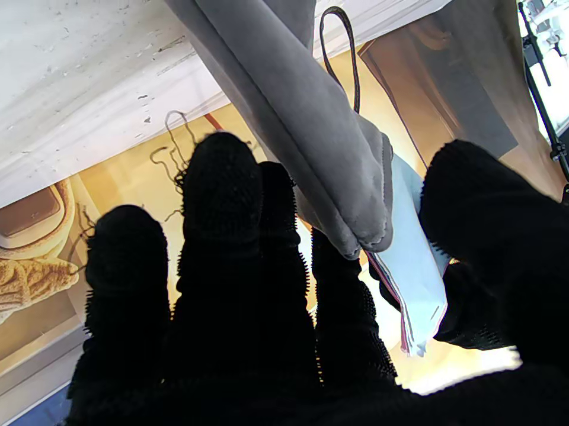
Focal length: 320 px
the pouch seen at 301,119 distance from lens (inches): 3.6
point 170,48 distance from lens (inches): 10.6
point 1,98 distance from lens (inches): 8.1
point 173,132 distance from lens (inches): 21.7
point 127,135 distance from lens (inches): 17.4
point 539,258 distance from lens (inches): 2.2
